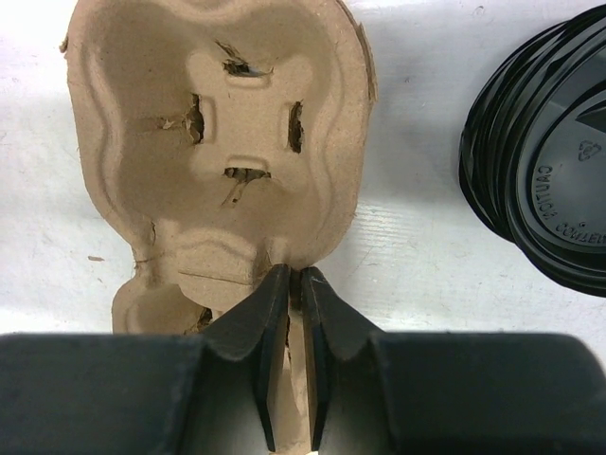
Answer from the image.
The spot at (342, 305) — depth?

9.9 centimetres.

dist the spot at (172, 160) to the spot at (328, 299)?

roughly 10.0 centimetres

What is the distance between the camera and the spot at (135, 308)?

16.4 centimetres, roughly.

the depth at the spot at (285, 133)?

About 16.0 centimetres from the camera.

